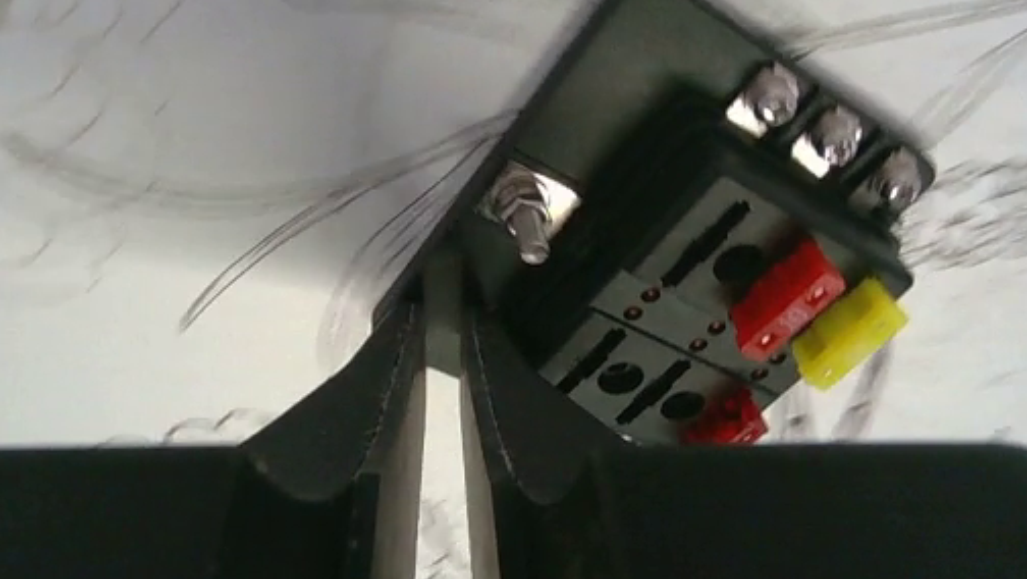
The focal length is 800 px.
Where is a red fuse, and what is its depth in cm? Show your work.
Position in the image: (803, 282)
Edges: (738, 342), (829, 261)
Apparent size = √((829 − 738)² + (342 − 261)²) = 122 px
Real size ≈ 2.0 cm
Depth = focal length × real size / apparent size = 800 × 2.0 / 122 = 13.1 cm
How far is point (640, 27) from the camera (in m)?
0.12
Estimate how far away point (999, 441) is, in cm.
20.0
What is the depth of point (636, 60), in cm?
12.7
